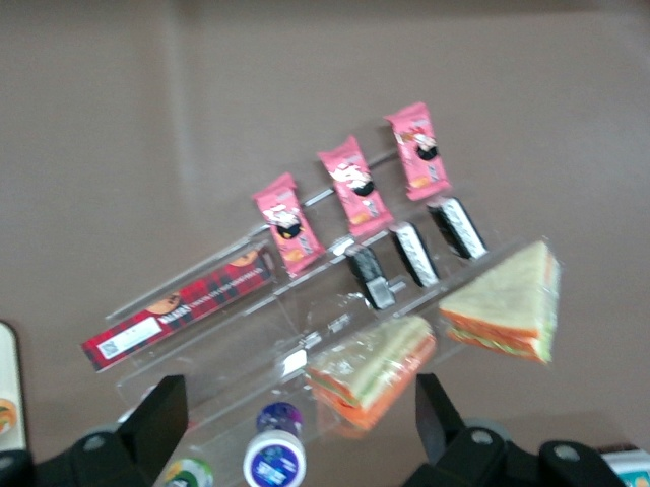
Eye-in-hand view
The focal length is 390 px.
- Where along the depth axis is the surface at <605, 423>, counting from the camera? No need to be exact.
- 62 centimeters
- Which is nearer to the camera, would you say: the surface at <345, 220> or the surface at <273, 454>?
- the surface at <273, 454>
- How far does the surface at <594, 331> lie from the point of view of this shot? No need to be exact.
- 62 centimeters
